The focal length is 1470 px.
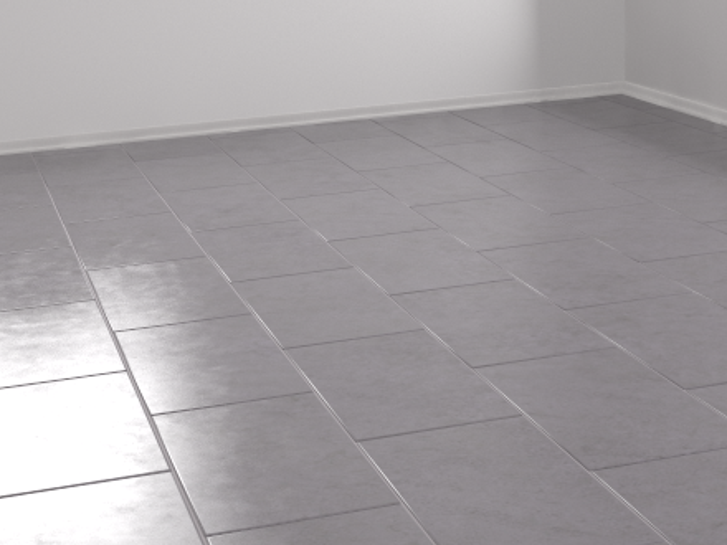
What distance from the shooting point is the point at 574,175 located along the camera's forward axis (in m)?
4.28

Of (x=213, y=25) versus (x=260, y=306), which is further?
(x=213, y=25)

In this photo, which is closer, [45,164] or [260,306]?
[260,306]

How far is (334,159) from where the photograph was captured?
15.3 feet

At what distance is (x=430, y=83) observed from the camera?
5383mm

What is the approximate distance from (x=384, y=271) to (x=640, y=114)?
2.07 m

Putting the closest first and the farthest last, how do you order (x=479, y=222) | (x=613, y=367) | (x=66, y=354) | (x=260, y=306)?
(x=613, y=367) → (x=66, y=354) → (x=260, y=306) → (x=479, y=222)

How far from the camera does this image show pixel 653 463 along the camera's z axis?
7.59 ft

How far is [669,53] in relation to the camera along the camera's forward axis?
5.25 m

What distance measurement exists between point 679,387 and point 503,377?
32cm

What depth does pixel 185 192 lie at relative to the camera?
14.1 ft

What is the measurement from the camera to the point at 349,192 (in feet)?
13.8

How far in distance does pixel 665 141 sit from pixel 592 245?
1.28 metres

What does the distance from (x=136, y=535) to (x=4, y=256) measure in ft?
5.58

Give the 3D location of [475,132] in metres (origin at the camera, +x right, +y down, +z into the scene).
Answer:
(0.38, -0.48, 4.98)

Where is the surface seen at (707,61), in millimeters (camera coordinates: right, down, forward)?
(1177, -721, 5001)

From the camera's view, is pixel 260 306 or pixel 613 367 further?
pixel 260 306

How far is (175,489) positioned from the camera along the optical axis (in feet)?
7.52

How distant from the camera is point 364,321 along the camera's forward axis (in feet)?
10.0

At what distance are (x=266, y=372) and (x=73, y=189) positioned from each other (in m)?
1.82

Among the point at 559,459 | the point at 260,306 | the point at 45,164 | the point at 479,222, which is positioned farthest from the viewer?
the point at 45,164

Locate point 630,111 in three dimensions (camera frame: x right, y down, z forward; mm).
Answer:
(955, -578, 5241)

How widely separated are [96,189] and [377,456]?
225cm
